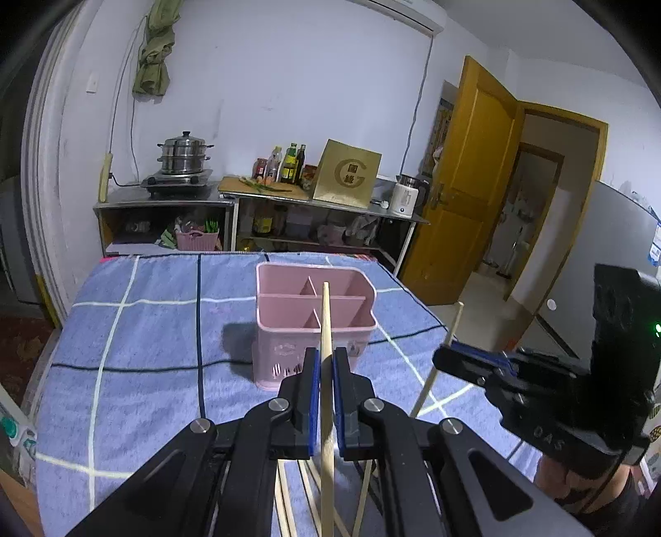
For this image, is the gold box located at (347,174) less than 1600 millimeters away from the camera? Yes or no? yes
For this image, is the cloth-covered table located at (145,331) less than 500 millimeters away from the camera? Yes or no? yes
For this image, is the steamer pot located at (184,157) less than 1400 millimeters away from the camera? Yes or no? yes
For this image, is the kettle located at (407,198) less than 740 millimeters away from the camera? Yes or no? no
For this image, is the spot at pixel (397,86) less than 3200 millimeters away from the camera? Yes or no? yes
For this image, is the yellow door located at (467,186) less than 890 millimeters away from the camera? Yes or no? no
